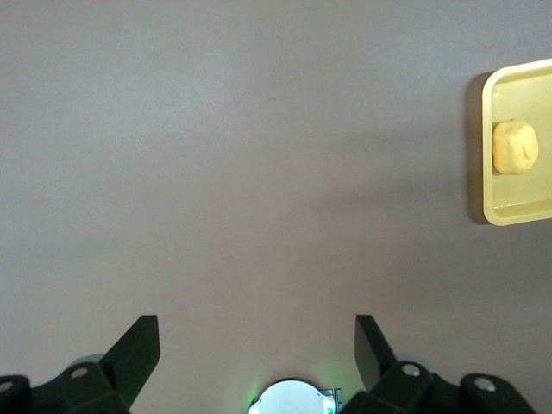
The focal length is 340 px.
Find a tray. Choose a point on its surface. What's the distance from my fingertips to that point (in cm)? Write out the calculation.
Where the fingertips would meet: at (257, 337), depth: about 16.4 cm
Tray: at (516, 90), depth: about 53.9 cm
Forward = object depth - fingertip depth = 53.9 - 16.4 = 37.5 cm
Right of the fingertips: about 39.7 cm
Down from the fingertips: about -25.7 cm
Distance = sqrt(forward^2 + right^2 + down^2) = sqrt(37.5^2 + 39.7^2 + (-25.7)^2) = 60.4 cm
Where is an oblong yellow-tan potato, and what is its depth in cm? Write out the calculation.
Location: (514, 137)
Edges: (515, 120), (515, 173)
Apparent span = 173 - 120 = 53 px
Actual span: about 8.6 cm
Distance = focal length * actual span / apparent span = 340 * 8.6 / 53 = 55.2 cm
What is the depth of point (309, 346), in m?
0.666
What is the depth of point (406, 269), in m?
0.620
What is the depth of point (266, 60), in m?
0.540
